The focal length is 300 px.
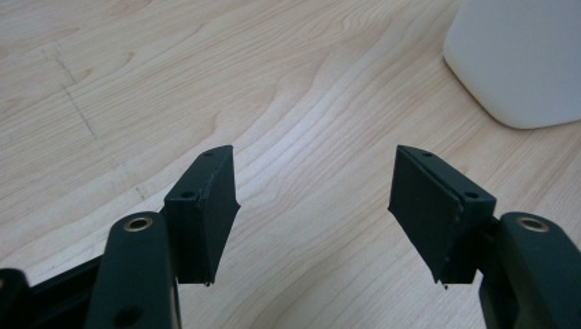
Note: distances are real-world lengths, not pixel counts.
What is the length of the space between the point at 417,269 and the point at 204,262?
0.118 m

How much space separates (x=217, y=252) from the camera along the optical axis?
0.084m

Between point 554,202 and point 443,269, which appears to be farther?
point 554,202

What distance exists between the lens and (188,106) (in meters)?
0.205

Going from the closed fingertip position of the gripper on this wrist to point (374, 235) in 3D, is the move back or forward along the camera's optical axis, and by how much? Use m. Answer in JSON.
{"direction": "forward", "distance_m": 0.047}

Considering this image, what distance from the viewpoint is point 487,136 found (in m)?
0.202

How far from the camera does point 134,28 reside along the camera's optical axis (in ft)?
0.820

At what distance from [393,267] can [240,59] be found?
7.21 inches

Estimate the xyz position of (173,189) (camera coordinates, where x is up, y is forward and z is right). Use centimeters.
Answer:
(-0.7, 7.7, -3.1)

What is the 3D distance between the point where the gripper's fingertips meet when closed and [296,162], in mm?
71

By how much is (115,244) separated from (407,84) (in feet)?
0.726

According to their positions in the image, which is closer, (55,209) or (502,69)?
(55,209)

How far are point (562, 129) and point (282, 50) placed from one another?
0.213 meters

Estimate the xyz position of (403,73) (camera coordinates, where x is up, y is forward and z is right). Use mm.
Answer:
(72, 234, 89)

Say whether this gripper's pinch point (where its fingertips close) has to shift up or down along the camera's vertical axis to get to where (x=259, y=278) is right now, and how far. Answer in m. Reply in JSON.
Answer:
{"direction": "down", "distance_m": 0.049}

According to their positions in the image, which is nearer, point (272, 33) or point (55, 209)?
point (55, 209)

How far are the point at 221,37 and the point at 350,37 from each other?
0.109 metres

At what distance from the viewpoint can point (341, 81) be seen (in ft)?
0.736

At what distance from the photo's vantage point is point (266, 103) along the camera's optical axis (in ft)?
0.685

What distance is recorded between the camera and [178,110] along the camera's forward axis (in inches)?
7.96

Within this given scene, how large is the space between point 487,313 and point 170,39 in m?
0.266

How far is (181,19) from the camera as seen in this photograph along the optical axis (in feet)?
0.848

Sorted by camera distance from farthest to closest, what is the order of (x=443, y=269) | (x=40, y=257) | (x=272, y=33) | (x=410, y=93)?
1. (x=272, y=33)
2. (x=410, y=93)
3. (x=40, y=257)
4. (x=443, y=269)

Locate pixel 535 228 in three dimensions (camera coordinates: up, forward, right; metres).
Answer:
(-0.014, 0.066, 0.055)

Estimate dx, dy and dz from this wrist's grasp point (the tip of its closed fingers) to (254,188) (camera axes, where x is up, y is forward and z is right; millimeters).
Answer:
(-6, 59, -31)

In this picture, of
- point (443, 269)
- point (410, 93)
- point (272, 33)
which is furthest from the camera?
point (272, 33)

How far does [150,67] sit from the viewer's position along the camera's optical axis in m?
0.224
